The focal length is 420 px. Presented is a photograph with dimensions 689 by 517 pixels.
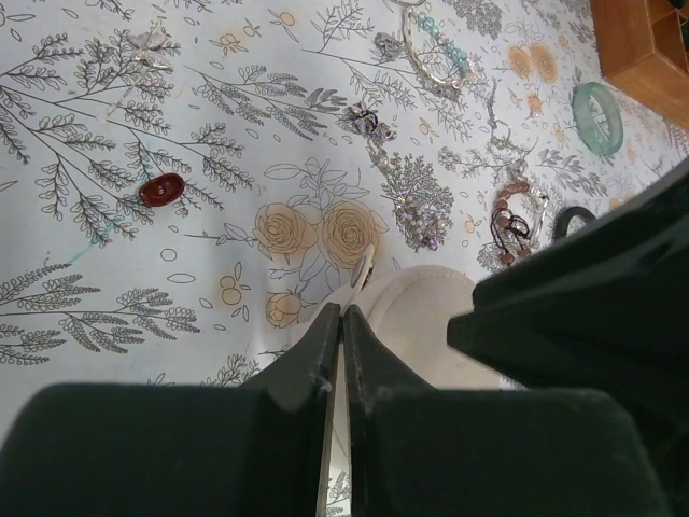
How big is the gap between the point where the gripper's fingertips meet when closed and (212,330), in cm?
6.5

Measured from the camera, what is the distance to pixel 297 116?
22.6cm

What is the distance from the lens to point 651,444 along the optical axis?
114 mm

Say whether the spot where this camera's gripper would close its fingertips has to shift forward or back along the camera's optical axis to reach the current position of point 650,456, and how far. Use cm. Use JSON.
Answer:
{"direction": "back", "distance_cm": 3.7}

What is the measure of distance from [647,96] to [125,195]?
56.0 centimetres

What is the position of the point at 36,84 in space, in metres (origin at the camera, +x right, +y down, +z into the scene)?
(-0.122, -0.071, 0.163)

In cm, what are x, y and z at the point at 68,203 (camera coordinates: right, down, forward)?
(-10.8, -2.4, 16.2)

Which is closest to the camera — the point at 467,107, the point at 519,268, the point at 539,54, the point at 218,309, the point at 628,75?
the point at 519,268

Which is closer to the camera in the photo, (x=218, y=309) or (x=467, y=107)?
(x=218, y=309)

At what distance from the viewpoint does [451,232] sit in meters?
0.276

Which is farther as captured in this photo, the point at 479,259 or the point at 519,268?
the point at 479,259

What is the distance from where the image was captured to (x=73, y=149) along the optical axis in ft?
0.544

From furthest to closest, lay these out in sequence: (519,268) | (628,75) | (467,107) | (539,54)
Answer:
(628,75) > (539,54) > (467,107) > (519,268)

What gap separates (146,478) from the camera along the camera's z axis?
30mm

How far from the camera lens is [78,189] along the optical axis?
6.46 inches

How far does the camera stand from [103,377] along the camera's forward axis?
15.8 cm

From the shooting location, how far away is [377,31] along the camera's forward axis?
0.887 feet

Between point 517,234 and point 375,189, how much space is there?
118mm

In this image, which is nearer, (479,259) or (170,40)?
(170,40)

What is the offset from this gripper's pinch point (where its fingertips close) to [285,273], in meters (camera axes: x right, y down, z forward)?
(-0.026, -0.014, 0.057)

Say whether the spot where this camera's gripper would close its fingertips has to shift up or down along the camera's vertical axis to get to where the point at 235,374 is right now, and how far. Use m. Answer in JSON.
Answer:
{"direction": "down", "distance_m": 0.030}

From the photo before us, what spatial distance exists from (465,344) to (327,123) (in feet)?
0.486

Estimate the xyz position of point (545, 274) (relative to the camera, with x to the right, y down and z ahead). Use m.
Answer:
(0.067, 0.003, 0.142)

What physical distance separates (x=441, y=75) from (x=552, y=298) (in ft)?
0.750

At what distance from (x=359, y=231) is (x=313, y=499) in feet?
0.575

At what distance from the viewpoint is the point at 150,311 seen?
17.1 cm

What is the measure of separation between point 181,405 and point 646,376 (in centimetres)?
12.3
